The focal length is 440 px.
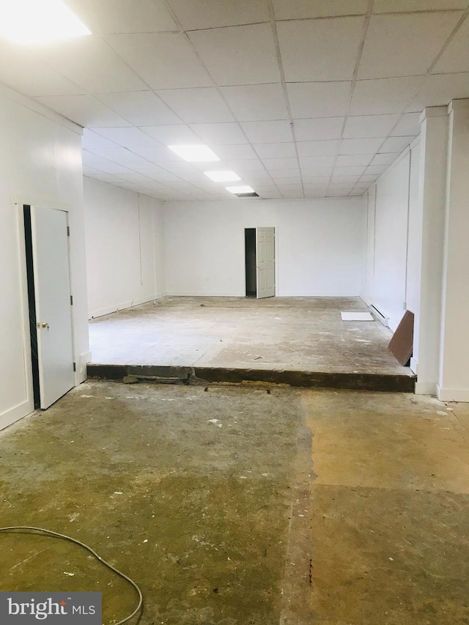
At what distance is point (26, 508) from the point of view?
2568 mm

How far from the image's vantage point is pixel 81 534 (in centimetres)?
232

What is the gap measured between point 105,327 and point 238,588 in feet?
20.0

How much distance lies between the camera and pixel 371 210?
9641mm

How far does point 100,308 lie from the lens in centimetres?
873

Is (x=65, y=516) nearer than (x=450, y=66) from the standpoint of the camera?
Yes

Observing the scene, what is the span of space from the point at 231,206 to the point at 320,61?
873 cm

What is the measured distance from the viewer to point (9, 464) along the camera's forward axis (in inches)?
122

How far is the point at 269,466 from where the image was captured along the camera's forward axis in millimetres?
3035

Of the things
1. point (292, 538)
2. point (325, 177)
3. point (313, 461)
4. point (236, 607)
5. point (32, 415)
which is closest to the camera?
point (236, 607)

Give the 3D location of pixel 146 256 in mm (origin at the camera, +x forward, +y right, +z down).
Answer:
(10914, -2167, -1378)

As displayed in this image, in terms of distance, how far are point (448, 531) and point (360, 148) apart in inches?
193

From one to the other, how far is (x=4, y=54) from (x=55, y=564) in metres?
3.20

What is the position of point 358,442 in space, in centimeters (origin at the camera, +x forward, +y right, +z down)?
(337, 95, 100)

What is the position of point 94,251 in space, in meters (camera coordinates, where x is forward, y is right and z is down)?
(8.43, -2.67, -1.16)

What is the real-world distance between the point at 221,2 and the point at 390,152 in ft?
14.4

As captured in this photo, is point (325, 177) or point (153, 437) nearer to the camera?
point (153, 437)

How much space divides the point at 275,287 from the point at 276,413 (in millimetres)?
8140

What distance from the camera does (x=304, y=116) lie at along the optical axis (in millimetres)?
4469

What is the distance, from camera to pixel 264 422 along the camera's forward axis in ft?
12.5

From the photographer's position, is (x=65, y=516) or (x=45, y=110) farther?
(x=45, y=110)

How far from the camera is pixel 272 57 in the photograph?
10.2ft

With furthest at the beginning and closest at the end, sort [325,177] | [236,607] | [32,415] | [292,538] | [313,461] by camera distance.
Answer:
[325,177], [32,415], [313,461], [292,538], [236,607]
